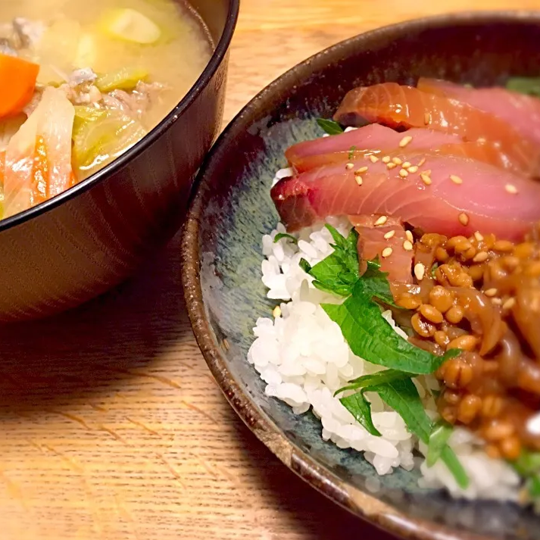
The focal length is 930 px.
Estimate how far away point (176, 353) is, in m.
0.259
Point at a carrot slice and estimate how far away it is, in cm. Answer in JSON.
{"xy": [1, 82], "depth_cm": 26.3}
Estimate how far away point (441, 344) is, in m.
0.212
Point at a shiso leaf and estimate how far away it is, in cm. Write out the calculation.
Location: (379, 336)
Edges: (323, 304), (434, 371)
Apparent size = sqrt((434 - 323)**2 + (371 - 304)**2) = 130 px
Real size ~ 3.0 cm
Depth = focal length * real size / apparent size = 930 * 3.0 / 130 = 21.5 cm
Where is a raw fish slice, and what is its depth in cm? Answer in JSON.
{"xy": [416, 196], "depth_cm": 22.8}
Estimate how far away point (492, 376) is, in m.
0.200
